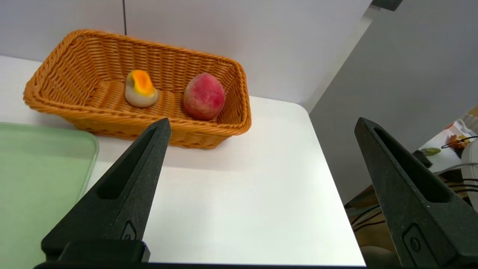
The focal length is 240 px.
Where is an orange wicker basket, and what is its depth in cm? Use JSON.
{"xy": [75, 86], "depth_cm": 37.9}
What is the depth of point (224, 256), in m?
0.314
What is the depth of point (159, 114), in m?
0.430
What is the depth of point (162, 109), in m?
0.439
